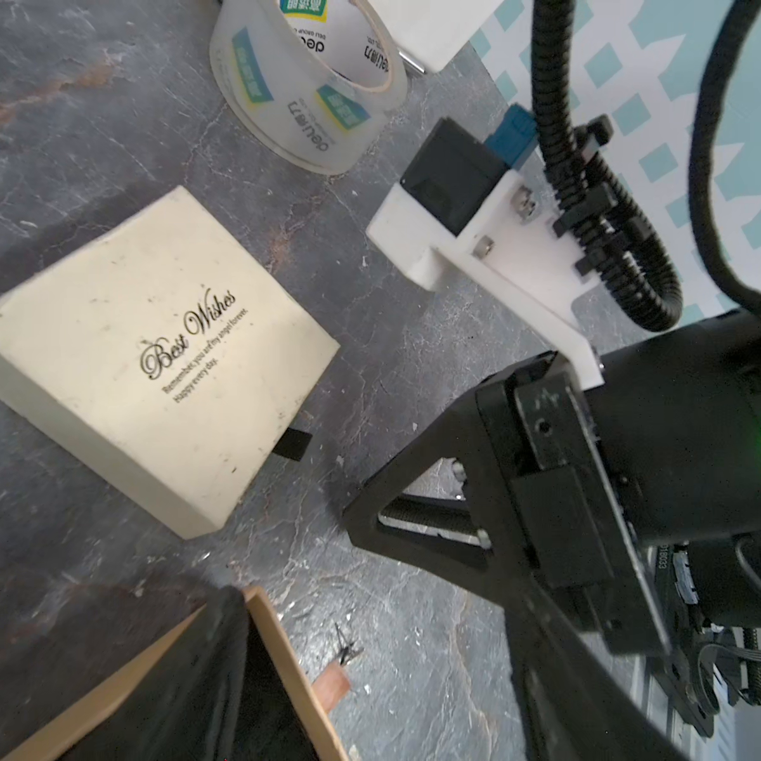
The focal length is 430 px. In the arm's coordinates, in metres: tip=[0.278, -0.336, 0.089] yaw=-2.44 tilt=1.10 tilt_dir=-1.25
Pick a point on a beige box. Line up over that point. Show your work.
Beige box: pixel (151, 350)
Going straight down, the gripper lands at: (287, 613)
Error right in the picture ≈ -0.054 m
Error up in the picture ≈ 0.064 m
Picture right, in the arm's axes = (cos(yaw), sin(yaw)) = (cos(-2.44), sin(-2.44)) = (-0.764, -0.645)
Picture up, in the arm's axes = (-sin(yaw), cos(yaw)) = (0.645, -0.764)
Move = error right × picture right + error up × picture up = -0.054 × (-0.764, -0.645) + 0.064 × (0.645, -0.764) = (0.083, -0.014) m
New position = tip + move = (0.278, -0.336) + (0.083, -0.014) = (0.361, -0.350) m
Length of the move = √(0.083² + (-0.014)²) = 0.084 m
Lined up before moving (within 0.02 m)? 0.084 ≥ 0.02, so no
